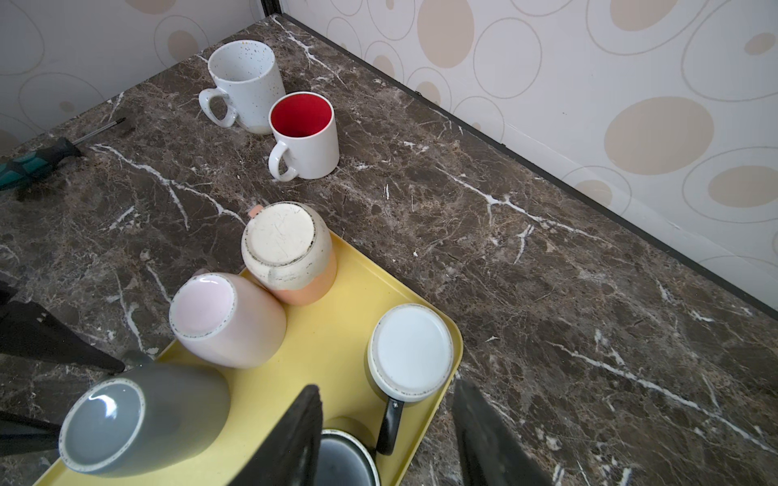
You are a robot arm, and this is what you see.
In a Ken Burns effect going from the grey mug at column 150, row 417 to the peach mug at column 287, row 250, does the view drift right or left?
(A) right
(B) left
A
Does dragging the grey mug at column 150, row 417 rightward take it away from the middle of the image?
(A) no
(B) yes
A
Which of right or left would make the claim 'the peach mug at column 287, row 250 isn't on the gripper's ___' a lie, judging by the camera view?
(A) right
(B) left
B
